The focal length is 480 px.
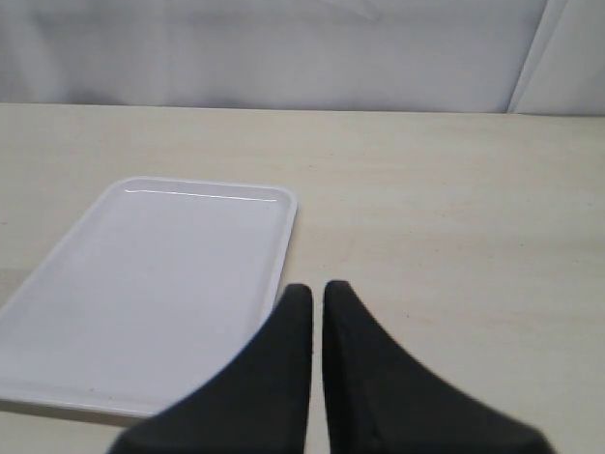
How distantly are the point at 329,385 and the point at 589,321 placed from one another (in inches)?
13.67

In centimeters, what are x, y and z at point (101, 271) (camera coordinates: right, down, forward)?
(-17.3, 3.9, 41.6)

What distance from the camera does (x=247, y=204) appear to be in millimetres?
496

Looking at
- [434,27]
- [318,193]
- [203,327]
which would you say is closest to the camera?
[203,327]

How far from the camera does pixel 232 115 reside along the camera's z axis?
26.69 inches

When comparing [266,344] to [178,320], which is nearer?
[266,344]

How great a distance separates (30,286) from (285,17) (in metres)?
0.440

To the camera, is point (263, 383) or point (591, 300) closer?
point (263, 383)

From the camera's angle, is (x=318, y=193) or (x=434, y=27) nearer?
(x=318, y=193)

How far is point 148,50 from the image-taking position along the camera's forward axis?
65.4cm

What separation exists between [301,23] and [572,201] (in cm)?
39.2

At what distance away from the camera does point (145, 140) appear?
614 millimetres

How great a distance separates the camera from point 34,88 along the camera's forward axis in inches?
27.77

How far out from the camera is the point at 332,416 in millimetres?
101

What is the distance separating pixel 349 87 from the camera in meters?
0.675

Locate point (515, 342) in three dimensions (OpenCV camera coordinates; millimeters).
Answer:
(157, 85, 359)

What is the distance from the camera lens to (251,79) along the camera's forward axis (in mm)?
675

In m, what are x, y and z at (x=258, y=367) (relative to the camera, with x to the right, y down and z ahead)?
(-0.007, 0.022, 0.077)

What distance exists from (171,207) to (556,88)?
1.741 feet

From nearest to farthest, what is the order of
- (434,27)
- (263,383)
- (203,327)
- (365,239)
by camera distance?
(263,383), (203,327), (365,239), (434,27)

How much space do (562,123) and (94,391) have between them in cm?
64.9

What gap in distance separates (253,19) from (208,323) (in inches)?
16.82

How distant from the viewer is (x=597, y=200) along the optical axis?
50.6 cm
